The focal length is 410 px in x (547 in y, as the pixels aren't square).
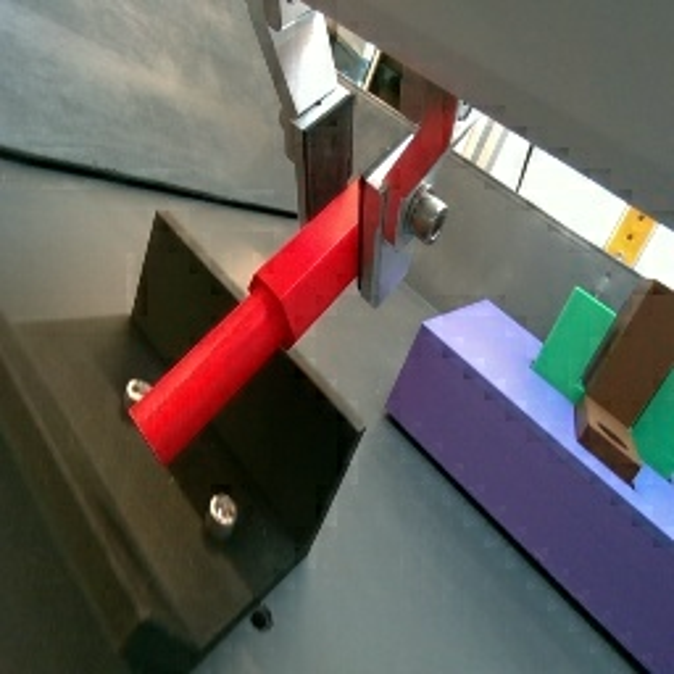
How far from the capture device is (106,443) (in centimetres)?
13.8

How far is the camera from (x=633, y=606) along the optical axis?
0.671 feet

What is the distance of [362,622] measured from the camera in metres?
0.148

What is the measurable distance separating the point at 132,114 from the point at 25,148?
0.092 meters

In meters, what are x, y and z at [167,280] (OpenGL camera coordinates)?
(-0.072, 0.019, -0.181)

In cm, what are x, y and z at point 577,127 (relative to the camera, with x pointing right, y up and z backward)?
(3.7, 2.4, -6.1)

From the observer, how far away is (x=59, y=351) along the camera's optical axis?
156 millimetres

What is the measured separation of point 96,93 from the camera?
0.311m

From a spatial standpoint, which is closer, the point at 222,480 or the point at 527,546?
the point at 222,480

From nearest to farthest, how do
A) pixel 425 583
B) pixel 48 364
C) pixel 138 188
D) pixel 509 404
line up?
pixel 48 364 → pixel 425 583 → pixel 509 404 → pixel 138 188

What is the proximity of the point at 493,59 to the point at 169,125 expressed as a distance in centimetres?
36.3

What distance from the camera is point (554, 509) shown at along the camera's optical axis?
0.719 feet

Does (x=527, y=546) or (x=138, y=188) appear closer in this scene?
(x=527, y=546)

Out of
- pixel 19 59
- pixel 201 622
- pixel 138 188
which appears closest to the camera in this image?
pixel 201 622

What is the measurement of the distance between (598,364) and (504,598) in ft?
0.516

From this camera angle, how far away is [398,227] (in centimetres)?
11.9

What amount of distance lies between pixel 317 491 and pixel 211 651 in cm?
4.9

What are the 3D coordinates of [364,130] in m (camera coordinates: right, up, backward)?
(0.051, 0.224, -0.593)

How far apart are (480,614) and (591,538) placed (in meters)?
0.077

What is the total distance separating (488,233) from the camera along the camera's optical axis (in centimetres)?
51.8

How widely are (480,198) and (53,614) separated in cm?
52.7

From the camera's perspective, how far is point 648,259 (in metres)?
0.562

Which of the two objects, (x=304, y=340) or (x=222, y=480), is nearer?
(x=222, y=480)
